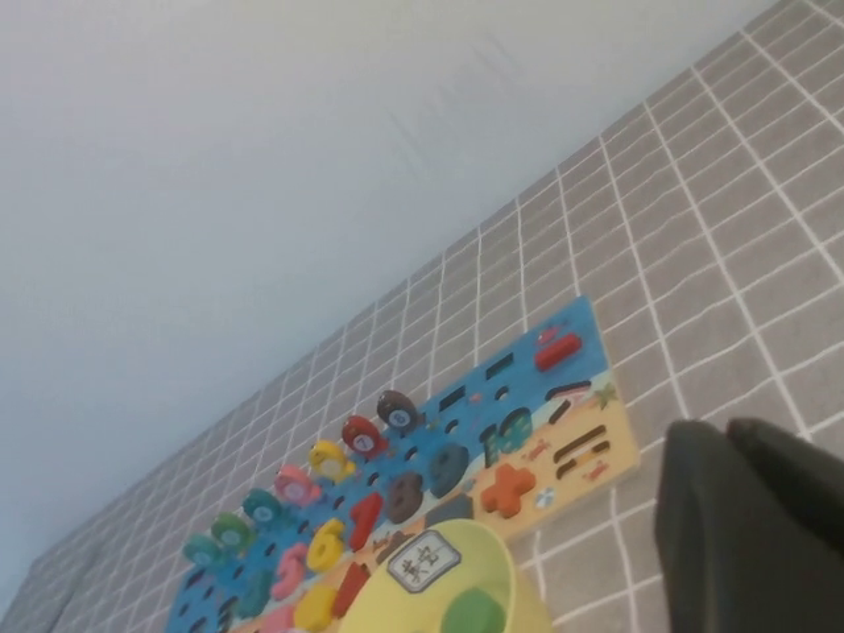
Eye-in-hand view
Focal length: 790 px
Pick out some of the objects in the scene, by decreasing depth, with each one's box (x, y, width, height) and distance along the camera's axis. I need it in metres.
- pink puzzle piece: [274, 466, 48, 40], 0.619 m
- pink puzzle piece: [272, 543, 37, 57], 0.561 m
- red puzzle piece: [349, 492, 35, 59], 0.548 m
- blue wooden puzzle board: [166, 297, 472, 336], 0.517 m
- red puzzle piece: [534, 334, 48, 38], 0.500 m
- red puzzle piece: [332, 563, 37, 55], 0.497 m
- orange puzzle piece: [480, 464, 55, 54], 0.443 m
- yellow round container: [340, 520, 211, 113], 0.422 m

